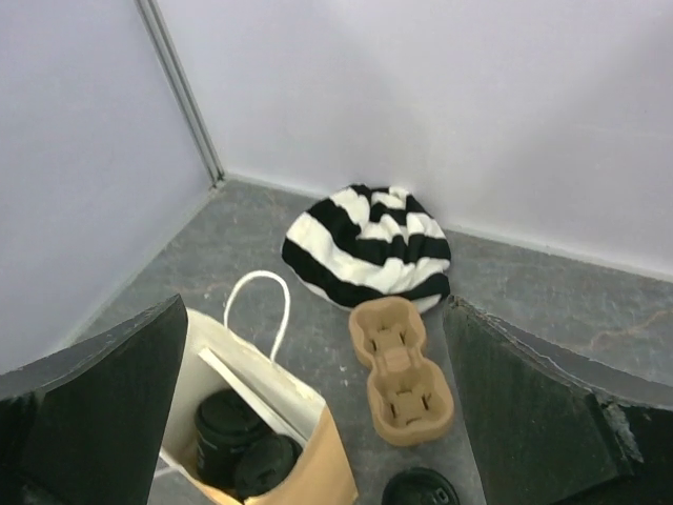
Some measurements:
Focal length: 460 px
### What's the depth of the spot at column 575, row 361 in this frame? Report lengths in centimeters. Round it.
roughly 9cm

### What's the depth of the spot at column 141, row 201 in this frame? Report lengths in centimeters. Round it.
roughly 99cm

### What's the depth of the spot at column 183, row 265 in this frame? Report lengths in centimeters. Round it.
roughly 93cm

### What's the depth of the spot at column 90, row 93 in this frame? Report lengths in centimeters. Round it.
roughly 83cm

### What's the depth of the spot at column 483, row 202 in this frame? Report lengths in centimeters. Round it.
roughly 84cm

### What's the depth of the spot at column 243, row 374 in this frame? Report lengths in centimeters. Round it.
roughly 56cm

